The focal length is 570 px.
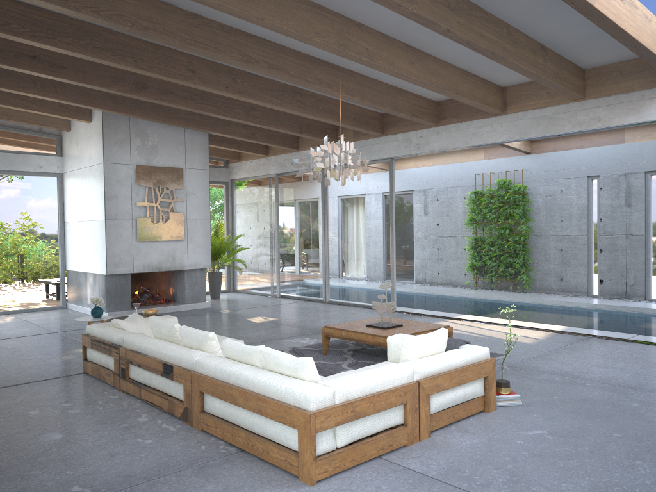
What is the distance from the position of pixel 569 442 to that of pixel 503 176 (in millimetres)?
9954

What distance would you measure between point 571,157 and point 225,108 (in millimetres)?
7274

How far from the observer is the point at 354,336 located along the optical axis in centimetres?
626

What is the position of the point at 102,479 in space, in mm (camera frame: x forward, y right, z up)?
(3403, -1353, -1399)

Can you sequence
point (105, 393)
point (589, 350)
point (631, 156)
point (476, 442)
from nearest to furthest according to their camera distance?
point (476, 442) < point (105, 393) < point (589, 350) < point (631, 156)

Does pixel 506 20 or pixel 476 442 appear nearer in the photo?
pixel 476 442

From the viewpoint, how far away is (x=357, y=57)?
627 centimetres

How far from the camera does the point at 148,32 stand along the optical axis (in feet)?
19.2

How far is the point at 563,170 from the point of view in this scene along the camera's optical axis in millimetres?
12021

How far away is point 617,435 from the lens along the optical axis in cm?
398

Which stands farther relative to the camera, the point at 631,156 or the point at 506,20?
the point at 631,156

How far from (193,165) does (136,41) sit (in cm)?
396

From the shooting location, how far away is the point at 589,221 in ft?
38.4

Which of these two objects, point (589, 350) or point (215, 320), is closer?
point (589, 350)

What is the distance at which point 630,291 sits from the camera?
11113mm

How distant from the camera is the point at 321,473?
331 centimetres

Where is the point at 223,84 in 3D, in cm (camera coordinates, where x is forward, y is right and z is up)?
(783, -143, 223)

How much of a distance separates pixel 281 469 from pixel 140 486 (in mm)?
829

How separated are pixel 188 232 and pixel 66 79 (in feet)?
12.6

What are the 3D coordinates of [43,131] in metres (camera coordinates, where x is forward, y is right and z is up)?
(11.03, -5.53, 2.23)

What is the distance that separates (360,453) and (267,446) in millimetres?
589

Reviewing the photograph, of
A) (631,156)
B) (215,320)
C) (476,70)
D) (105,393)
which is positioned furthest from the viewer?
(631,156)

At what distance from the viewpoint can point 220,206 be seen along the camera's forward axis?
1369cm
